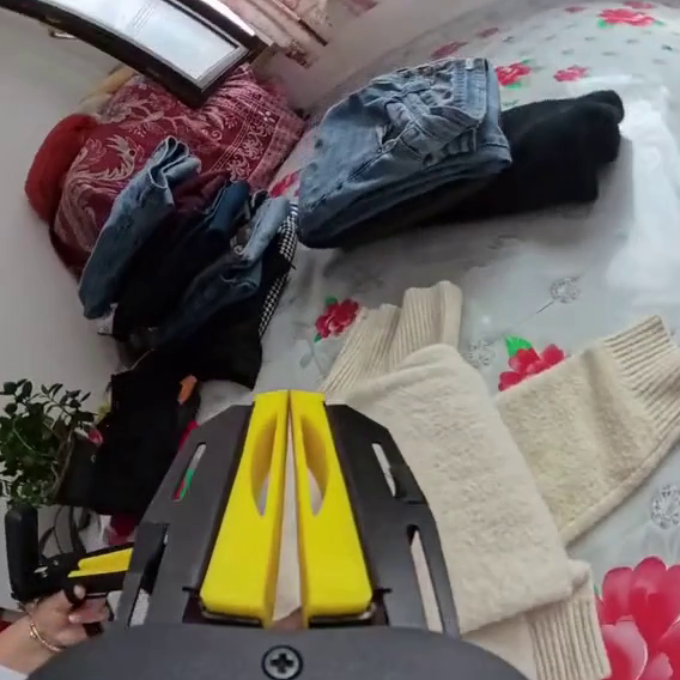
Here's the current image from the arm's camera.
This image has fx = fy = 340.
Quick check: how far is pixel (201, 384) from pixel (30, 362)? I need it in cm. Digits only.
84.9

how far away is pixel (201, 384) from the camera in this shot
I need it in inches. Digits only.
26.4

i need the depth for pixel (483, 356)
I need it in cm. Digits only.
33.7

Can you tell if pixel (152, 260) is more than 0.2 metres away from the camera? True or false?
true

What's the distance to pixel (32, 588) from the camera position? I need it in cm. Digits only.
16.8

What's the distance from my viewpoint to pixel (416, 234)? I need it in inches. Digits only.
20.0

